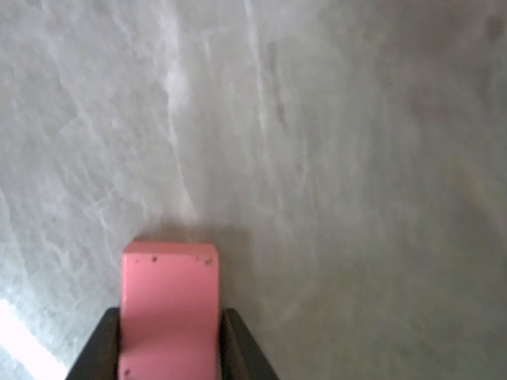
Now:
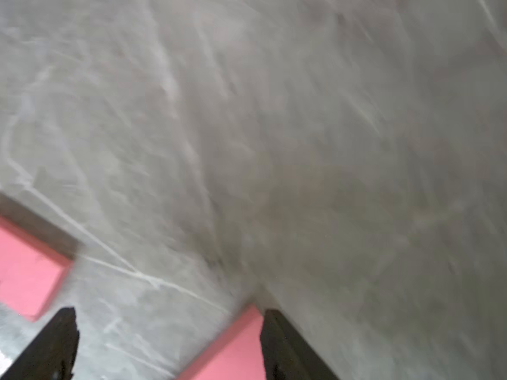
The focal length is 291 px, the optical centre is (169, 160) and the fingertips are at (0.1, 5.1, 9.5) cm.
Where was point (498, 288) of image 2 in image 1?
out of view
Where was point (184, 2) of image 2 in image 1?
out of view
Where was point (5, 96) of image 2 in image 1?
out of view
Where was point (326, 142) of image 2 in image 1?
[416, 240]
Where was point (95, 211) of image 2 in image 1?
[14, 267]
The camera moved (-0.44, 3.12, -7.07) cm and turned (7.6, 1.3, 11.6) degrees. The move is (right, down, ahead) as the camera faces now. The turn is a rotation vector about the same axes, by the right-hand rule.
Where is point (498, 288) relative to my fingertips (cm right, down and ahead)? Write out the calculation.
In image 1: out of view, so can't triangulate
Depth ≈ 15.5 cm
Right of the camera ≈ 17.6 cm
Down from the camera ≈ 6.4 cm
From the fingertips = (right, down, depth) − fingertips = (17.6, 6.4, 15.5) − (0.1, 5.1, 9.5) = (17.5, 1.3, 6.0) cm
Is that point where the fingertips would close? no
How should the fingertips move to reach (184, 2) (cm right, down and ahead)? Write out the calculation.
In image 1: out of view, so can't triangulate
Depth ≈ 18.4 cm
Right of the camera ≈ 0.9 cm
Down from the camera ≈ -9.4 cm
From the fingertips = (right, down, depth) − fingertips = (0.9, -9.4, 18.4) − (0.1, 5.1, 9.5) = (0.8, -14.5, 8.9) cm
Is that point where the fingertips would close? no
